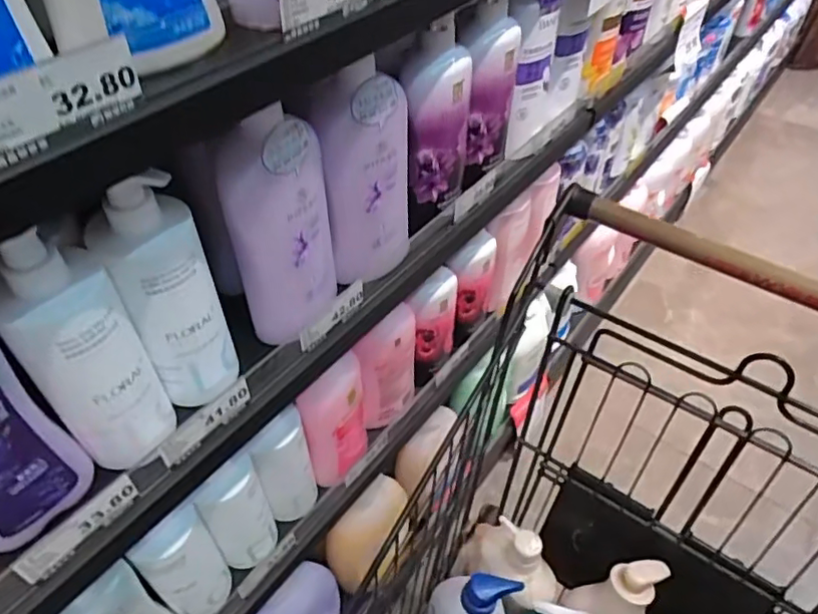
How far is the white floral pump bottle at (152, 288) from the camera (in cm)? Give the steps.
Endpoints: (114, 184), (226, 389)
Physical size ≈ 18.8 cm
Apparent size = √((226 − 114)² + (389 − 184)²) = 234 px
Focal length ≈ 600 px
Depth = focal length × physical size / apparent size = 600 × 18.8 / 234 = 48.2 cm
